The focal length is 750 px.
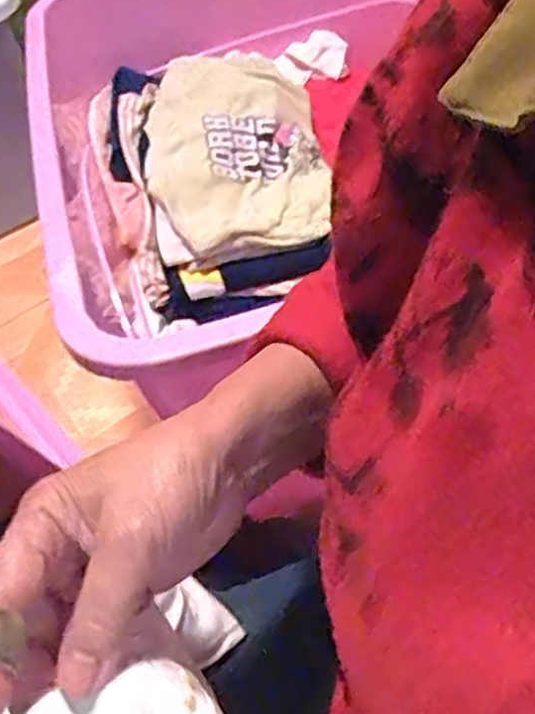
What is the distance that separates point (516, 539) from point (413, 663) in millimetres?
56

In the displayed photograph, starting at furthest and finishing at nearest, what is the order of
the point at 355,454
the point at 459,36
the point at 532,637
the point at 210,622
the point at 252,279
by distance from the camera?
the point at 252,279
the point at 210,622
the point at 355,454
the point at 459,36
the point at 532,637

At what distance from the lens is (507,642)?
0.187 meters

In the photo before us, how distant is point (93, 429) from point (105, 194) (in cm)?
35.7

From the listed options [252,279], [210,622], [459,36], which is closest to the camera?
[459,36]

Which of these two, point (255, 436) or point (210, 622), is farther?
point (210, 622)

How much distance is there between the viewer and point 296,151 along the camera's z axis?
102.9 centimetres

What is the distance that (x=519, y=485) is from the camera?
7.27 inches

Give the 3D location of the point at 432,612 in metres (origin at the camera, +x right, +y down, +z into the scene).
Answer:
(0.046, 0.072, 0.209)

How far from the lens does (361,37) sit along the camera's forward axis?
1.192 metres

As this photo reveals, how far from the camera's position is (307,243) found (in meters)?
0.909

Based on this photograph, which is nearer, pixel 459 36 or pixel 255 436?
pixel 459 36

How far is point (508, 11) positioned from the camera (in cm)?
18.7

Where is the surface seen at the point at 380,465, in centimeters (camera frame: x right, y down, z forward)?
(3.6, 3.4, 23.6)

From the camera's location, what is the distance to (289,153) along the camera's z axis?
1025mm

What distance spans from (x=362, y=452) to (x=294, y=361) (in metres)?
0.099

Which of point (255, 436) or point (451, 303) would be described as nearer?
point (451, 303)

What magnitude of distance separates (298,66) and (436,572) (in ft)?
3.560

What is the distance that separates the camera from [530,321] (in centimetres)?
18.0

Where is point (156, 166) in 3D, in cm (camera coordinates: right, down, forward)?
(-14.2, -24.3, 97.1)

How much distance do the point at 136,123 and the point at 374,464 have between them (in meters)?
0.897

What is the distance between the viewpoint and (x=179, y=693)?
0.912ft

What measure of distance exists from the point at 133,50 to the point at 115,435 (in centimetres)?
59.2
